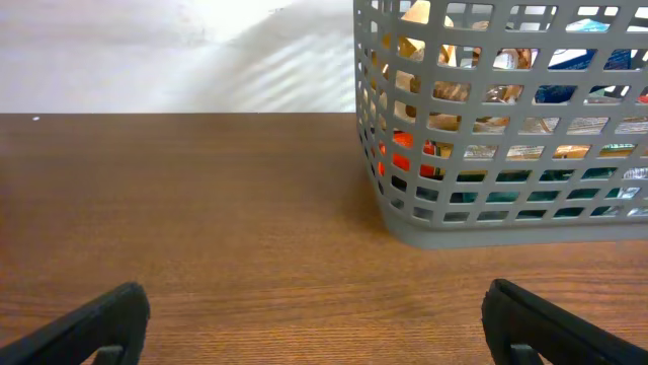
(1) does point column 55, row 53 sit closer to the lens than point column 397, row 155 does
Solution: No
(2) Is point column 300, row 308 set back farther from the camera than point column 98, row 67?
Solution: No
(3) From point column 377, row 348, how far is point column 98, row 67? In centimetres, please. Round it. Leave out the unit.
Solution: 61
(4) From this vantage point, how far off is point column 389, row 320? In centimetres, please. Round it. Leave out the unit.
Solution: 26
